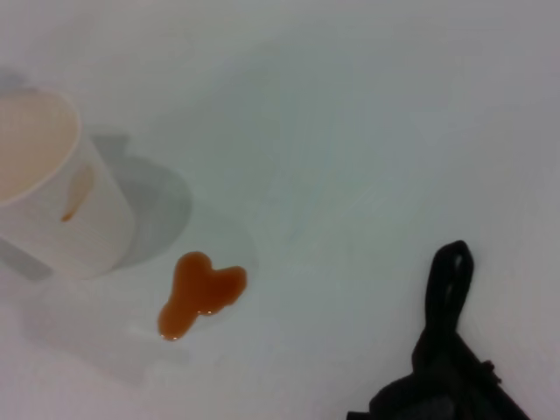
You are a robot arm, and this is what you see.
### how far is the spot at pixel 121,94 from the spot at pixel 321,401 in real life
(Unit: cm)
25.8

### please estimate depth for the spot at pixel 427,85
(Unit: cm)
32.9

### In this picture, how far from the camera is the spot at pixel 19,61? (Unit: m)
0.427

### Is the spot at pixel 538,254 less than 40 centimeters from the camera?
Yes

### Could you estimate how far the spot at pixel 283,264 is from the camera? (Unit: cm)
27.9

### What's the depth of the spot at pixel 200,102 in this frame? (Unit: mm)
360

